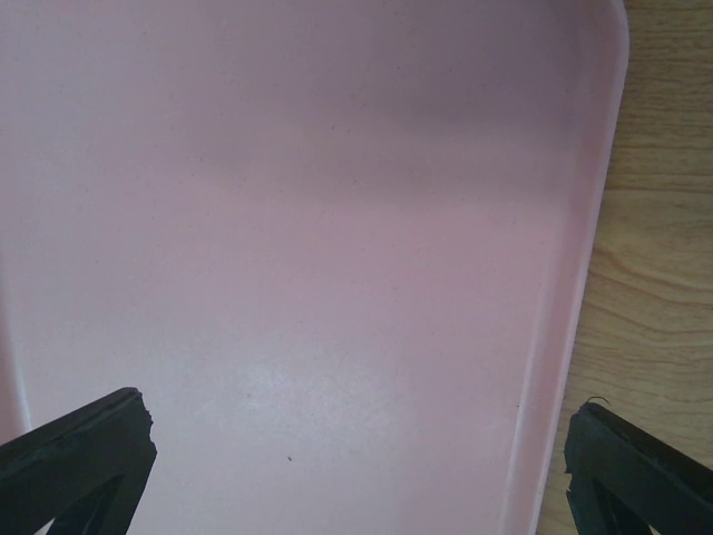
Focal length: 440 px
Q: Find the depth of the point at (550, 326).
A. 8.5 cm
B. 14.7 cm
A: B
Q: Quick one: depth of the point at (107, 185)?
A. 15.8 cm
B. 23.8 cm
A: A
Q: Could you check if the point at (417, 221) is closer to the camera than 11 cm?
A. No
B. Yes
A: A
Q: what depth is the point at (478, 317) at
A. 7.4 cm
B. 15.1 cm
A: B
